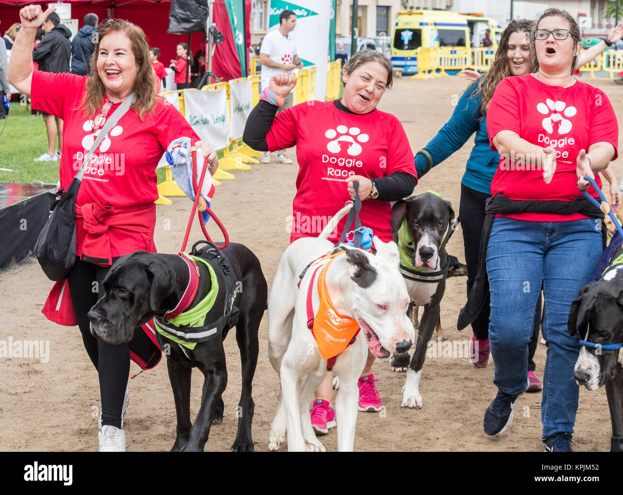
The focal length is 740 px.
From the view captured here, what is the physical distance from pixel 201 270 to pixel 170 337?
1.11 ft

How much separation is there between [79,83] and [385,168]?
1.65m

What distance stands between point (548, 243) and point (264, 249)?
4.71m

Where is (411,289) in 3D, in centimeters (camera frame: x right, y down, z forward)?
(62, 26, 459)

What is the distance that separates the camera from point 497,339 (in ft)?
12.4

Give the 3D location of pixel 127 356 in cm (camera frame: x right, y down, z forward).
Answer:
(-89, 53, 357)

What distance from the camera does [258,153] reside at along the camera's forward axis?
14219mm

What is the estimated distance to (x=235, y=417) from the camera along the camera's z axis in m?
4.35

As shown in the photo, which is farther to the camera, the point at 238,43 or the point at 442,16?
the point at 442,16

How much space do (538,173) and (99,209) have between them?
2137 millimetres

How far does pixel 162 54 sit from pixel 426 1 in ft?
153

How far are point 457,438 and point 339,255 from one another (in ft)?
5.10

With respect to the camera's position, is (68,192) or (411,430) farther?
(411,430)

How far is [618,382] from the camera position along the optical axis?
3705 millimetres

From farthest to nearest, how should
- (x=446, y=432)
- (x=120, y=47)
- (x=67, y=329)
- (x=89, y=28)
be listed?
1. (x=89, y=28)
2. (x=67, y=329)
3. (x=446, y=432)
4. (x=120, y=47)

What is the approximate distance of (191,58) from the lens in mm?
19656

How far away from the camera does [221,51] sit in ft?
51.6

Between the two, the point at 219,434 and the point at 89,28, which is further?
the point at 89,28

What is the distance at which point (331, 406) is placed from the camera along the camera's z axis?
4504 millimetres

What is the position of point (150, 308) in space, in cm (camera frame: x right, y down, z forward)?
(-70, 26, 320)

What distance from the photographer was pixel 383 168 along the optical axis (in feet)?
13.1

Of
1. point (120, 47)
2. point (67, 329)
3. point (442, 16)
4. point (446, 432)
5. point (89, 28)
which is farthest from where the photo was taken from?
point (442, 16)

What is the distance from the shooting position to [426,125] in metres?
17.9
